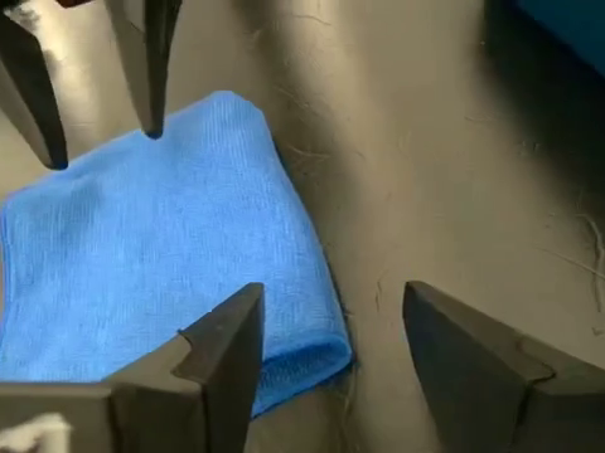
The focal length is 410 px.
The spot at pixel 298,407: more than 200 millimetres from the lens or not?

No

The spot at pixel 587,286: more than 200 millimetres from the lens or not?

No

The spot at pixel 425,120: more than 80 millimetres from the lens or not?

Yes

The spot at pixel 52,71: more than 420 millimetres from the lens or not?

No

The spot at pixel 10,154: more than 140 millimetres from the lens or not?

Yes

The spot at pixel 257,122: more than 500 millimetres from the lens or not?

No

